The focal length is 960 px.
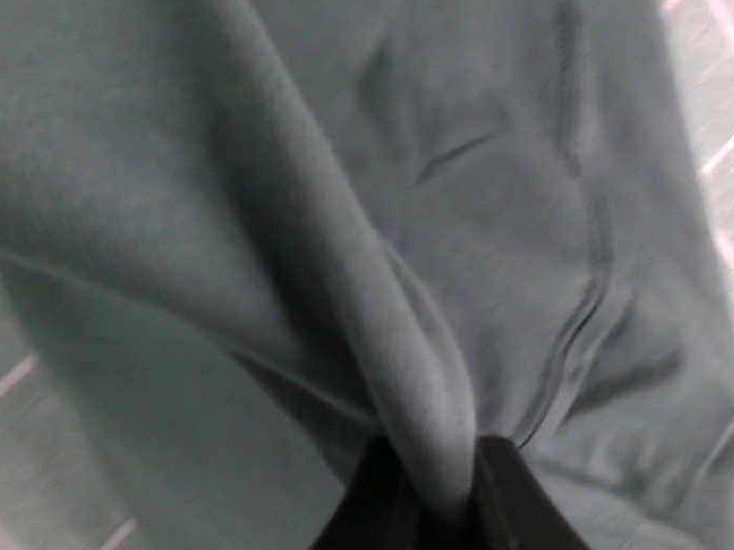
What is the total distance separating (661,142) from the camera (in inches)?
11.24

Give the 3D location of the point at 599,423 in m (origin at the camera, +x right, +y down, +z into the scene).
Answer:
(0.068, 0.044, 0.282)

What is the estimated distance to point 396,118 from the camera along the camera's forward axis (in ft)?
0.857

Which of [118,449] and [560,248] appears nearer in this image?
[118,449]

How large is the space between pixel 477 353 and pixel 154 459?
0.091 metres

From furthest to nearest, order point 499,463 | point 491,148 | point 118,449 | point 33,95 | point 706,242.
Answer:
point 706,242, point 491,148, point 118,449, point 33,95, point 499,463

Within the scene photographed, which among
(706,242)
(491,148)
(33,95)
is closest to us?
(33,95)

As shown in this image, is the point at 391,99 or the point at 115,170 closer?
the point at 115,170

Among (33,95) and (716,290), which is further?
(716,290)

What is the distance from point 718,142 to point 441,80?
97mm

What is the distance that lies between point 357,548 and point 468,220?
0.186 meters

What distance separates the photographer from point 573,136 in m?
0.275

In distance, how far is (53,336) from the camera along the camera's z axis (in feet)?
0.773

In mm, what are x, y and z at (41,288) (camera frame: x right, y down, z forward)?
(-77, 3, 233)

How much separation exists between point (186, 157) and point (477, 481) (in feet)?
0.480

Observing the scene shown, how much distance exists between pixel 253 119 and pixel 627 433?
0.145m

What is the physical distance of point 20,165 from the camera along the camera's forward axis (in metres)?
0.218

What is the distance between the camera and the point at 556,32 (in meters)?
0.273

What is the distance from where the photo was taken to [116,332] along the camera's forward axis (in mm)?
234

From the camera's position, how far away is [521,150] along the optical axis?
0.271m

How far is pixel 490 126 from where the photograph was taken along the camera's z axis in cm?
26.8

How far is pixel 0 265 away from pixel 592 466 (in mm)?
172

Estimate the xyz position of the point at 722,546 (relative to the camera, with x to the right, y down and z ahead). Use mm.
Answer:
(111, 85, 299)
